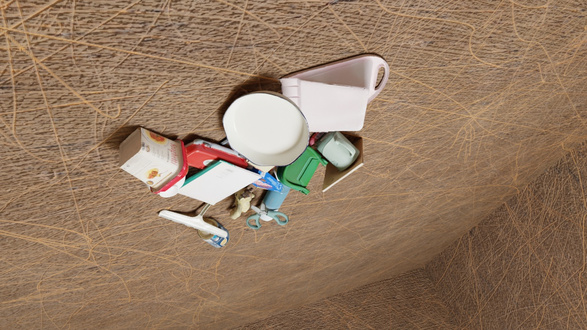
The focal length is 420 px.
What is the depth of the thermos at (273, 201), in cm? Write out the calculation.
Opposite edges: (283, 184), (262, 220)
Actual size across the view ~ 13.6 cm
Size in pixels = sqrt((283 - 262)**2 + (220 - 184)**2) = 42 px
Distance from the camera = focal length * actual size / size in pixels = 420 * 13.6 / 42 = 136.0 cm
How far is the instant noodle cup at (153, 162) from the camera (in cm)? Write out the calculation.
Opposite edges: (119, 149), (187, 172)
Actual size across the view ~ 16.5 cm
Size in pixels = sqrt((187 - 119)**2 + (172 - 149)**2) = 72 px
Distance from the camera = focal length * actual size / size in pixels = 420 * 16.5 / 72 = 96.2 cm
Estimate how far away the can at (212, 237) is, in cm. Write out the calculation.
Opposite edges: (203, 219), (229, 237)
Actual size across the view ~ 10.9 cm
Size in pixels = sqrt((229 - 203)**2 + (237 - 219)**2) = 32 px
Distance from the camera = focal length * actual size / size in pixels = 420 * 10.9 / 32 = 143.1 cm
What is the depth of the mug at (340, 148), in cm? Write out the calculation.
Opposite edges: (323, 136), (351, 163)
Actual size across the view ~ 11.4 cm
Size in pixels = sqrt((351 - 323)**2 + (163 - 136)**2) = 39 px
Distance from the camera = focal length * actual size / size in pixels = 420 * 11.4 / 39 = 122.8 cm
